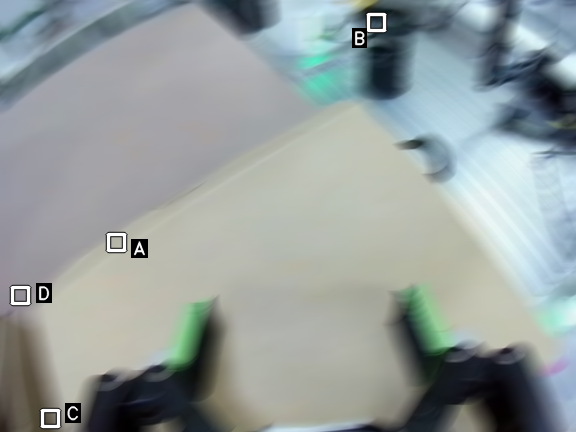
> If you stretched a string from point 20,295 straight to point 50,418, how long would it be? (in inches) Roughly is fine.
About 7 inches.
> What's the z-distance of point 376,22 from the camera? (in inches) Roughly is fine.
About 26 inches.
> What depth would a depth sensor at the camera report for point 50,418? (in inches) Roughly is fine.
About 6 inches.
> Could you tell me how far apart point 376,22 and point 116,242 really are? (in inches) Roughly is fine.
About 29 inches.
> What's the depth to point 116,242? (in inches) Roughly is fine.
About 7 inches.
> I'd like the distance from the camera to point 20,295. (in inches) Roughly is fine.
About 11 inches.
